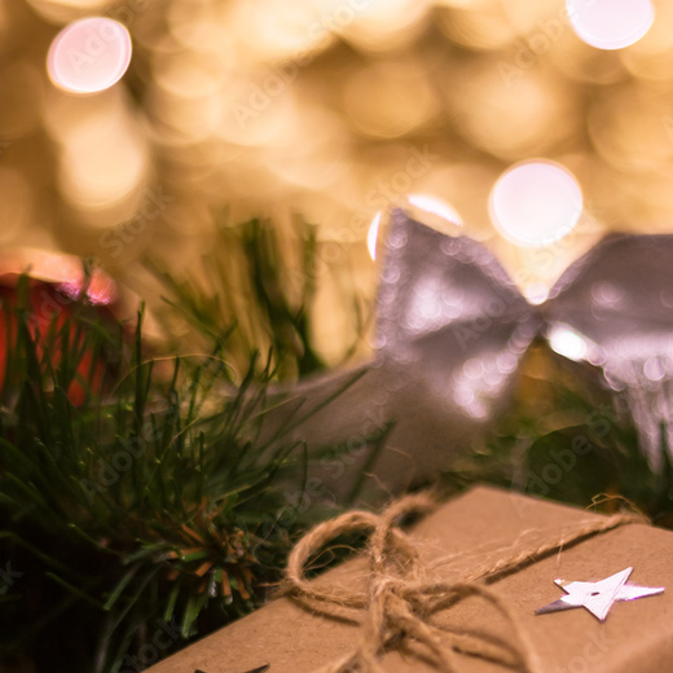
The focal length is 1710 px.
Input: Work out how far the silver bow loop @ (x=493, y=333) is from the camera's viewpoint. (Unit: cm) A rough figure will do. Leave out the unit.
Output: 49
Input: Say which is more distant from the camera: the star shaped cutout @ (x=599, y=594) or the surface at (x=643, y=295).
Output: surface at (x=643, y=295)
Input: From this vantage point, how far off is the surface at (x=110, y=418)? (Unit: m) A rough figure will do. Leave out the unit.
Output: 0.41
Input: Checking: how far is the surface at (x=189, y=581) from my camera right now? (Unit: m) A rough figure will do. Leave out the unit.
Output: 0.41
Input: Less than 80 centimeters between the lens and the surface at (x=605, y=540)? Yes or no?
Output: yes
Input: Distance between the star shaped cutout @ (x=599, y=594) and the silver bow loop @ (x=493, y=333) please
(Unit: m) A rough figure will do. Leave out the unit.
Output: 0.14
